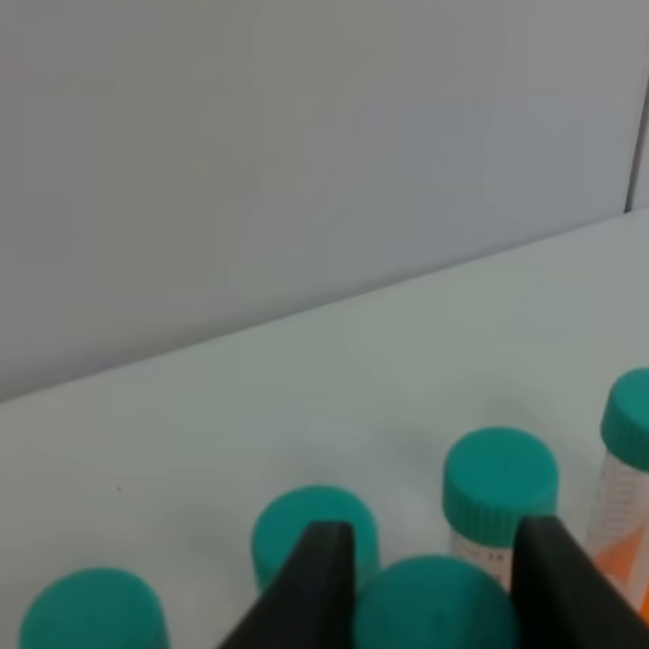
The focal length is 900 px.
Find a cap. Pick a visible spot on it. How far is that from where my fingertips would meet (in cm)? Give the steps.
Where the fingertips would meet: pixel (435, 585), depth ≈ 12.4 cm
Cap: pixel (434, 621), depth ≈ 10.2 cm
Forward = object depth − fingertip depth = 10.2 − 12.4 = -2.2 cm
Right of the fingertips ≈ -0.1 cm
Down from the fingertips ≈ -0.1 cm
Straight-line distance = √(forward² + right² + down²) = √((-2.2)² + (-0.1)² + (-0.1)²) = 2.2 cm
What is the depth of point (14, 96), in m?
0.299
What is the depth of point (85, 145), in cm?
32.1
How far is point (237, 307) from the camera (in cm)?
39.7
